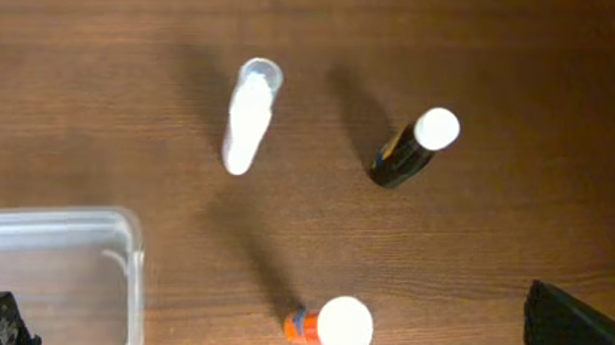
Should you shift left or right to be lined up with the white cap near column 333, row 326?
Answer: right
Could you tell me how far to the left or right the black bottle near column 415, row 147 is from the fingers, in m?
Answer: right: 0.132
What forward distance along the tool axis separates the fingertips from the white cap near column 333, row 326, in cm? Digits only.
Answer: 15.0
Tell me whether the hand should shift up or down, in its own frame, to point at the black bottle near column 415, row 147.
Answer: down
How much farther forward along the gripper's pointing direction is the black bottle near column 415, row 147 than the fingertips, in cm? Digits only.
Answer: 29.3
